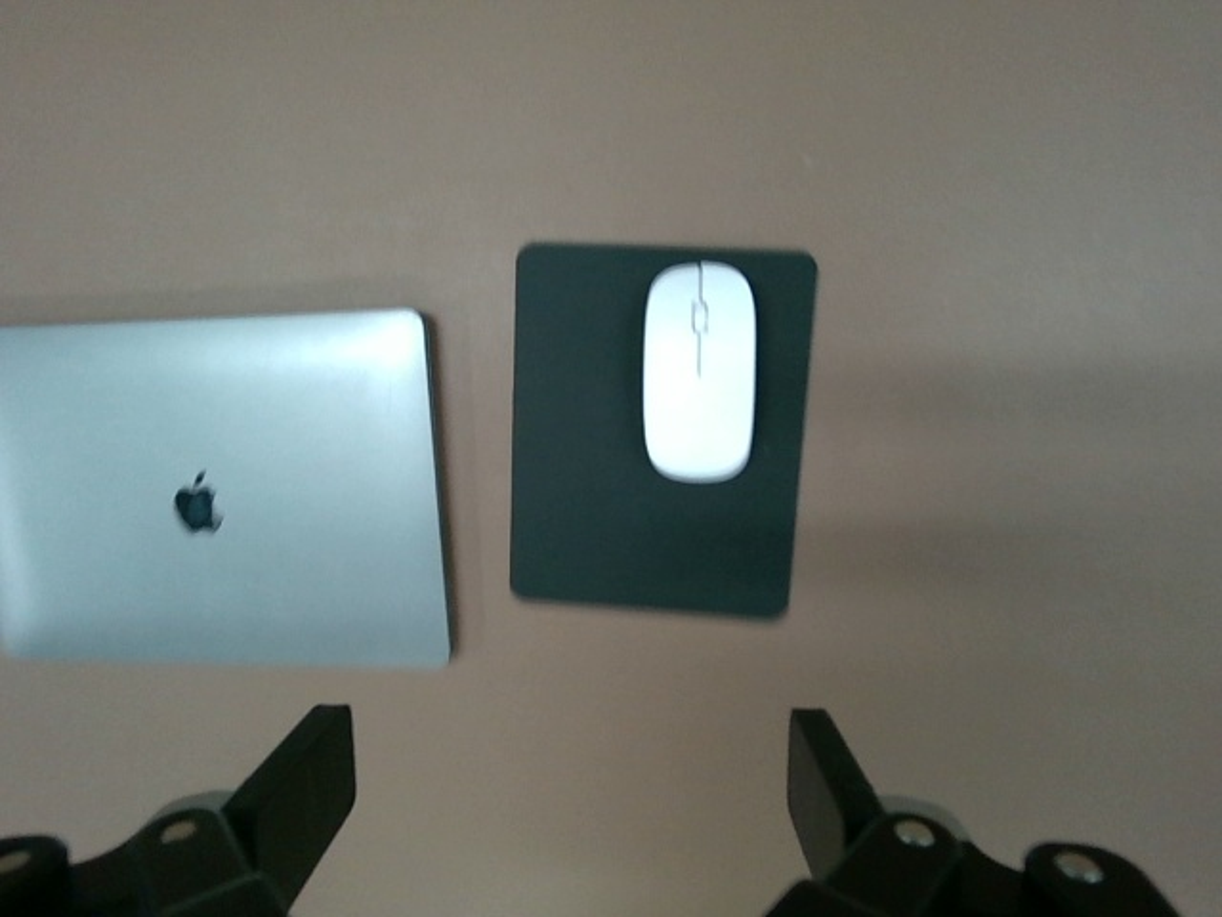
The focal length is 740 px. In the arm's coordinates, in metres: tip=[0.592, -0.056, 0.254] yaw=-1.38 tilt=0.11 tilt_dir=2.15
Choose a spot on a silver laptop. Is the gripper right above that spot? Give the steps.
Silver laptop: pixel (218, 482)
Spot straight below the gripper: (646, 513)
Error right in the image ≈ -0.259 m
Error up in the image ≈ 0.021 m
Image right, in the arm's axes = (cos(yaw), sin(yaw)) = (cos(-1.38), sin(-1.38)) = (0.190, -0.982)
Image up, in the arm's axes = (-sin(yaw), cos(yaw)) = (0.982, 0.190)
Move = error right × image right + error up × image up = -0.259 × (0.190, -0.982) + 0.021 × (0.982, 0.190) = (-0.029, 0.258) m
Target = tip + move = (0.592, -0.056) + (-0.029, 0.258) = (0.563, 0.202) m
Distance to move = √((-0.029)² + 0.258²) = 0.260 m
Lined up (within 0.02 m)? 0.260 ≥ 0.02, so no
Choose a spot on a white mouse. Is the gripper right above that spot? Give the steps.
White mouse: pixel (697, 381)
Spot straight below the gripper: (646, 513)
Error right in the image ≈ 0.030 m
Error up in the image ≈ 0.076 m
Image right, in the arm's axes = (cos(yaw), sin(yaw)) = (cos(-1.38), sin(-1.38)) = (0.190, -0.982)
Image up, in the arm's axes = (-sin(yaw), cos(yaw)) = (0.982, 0.190)
Move = error right × image right + error up × image up = 0.030 × (0.190, -0.982) + 0.076 × (0.982, 0.190) = (0.080, -0.015) m
Target = tip + move = (0.592, -0.056) + (0.080, -0.015) = (0.672, -0.071) m
Distance to move = √(0.080² + (-0.015)²) = 0.081 m
Lined up (within 0.02 m)? 0.081 ≥ 0.02, so no
